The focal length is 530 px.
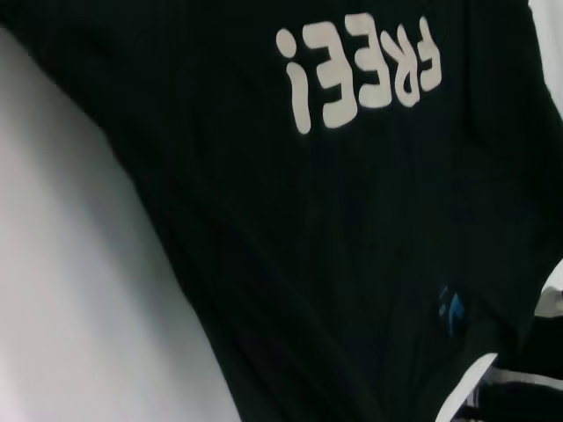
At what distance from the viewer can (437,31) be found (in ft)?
1.299

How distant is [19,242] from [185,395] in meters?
0.084

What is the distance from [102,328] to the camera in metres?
0.183

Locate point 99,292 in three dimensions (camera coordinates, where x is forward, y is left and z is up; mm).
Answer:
(184, 60, -27)

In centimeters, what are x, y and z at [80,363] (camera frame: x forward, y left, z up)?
(17.6, 6.3, -4.9)

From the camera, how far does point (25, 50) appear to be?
6.84 inches

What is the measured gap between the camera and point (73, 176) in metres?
0.181

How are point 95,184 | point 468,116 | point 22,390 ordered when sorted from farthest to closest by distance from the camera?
point 468,116, point 95,184, point 22,390

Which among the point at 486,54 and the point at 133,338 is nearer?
the point at 133,338

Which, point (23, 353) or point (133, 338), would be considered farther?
point (133, 338)

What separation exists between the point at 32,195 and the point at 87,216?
0.019 metres

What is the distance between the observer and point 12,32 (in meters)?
0.171

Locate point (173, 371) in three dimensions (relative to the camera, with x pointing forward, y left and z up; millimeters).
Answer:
(202, 38, -59)

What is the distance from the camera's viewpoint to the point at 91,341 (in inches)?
7.08

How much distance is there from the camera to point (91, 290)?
0.596 ft

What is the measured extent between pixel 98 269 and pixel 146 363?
0.127 feet

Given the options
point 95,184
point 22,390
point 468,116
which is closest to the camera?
point 22,390

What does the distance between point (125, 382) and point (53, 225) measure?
6.0 cm

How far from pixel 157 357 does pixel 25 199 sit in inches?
2.86

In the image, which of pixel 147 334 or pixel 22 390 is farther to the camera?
pixel 147 334

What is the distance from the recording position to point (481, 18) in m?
0.443

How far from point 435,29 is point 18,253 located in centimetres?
33.4

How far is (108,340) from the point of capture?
0.184 m
